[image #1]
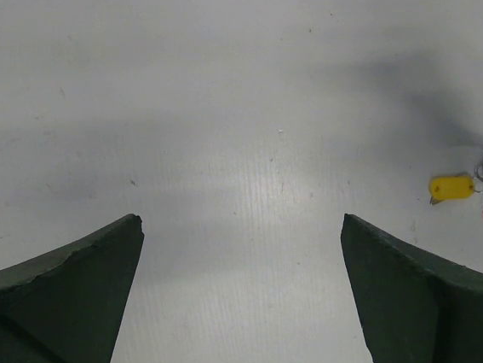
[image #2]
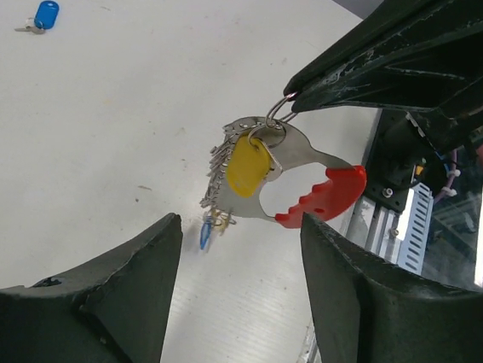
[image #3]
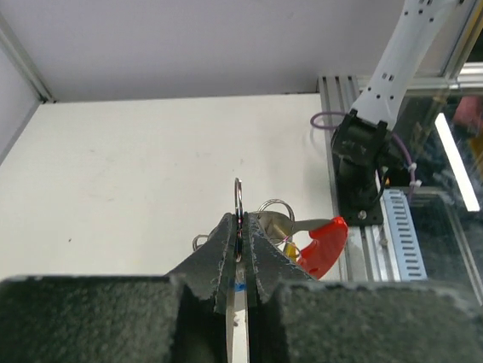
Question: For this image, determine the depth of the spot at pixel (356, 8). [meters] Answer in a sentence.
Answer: I'd say 0.658 m.

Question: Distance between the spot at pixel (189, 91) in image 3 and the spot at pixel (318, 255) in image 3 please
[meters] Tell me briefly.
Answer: Approximately 0.739 m.

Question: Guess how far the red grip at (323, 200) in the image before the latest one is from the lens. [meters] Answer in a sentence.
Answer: It's about 0.183 m away.

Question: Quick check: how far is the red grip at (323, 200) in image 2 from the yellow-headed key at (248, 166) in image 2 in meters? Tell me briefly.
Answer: Approximately 0.046 m.

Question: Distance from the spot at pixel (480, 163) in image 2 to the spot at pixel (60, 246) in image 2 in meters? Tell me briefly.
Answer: About 0.638 m.

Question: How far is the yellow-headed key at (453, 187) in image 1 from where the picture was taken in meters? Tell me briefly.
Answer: Around 0.328 m.

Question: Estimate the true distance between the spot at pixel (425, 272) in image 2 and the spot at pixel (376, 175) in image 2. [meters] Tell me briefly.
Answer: Straight line: 0.143 m.

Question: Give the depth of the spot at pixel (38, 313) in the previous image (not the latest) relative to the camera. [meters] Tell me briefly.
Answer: Maybe 0.048 m.

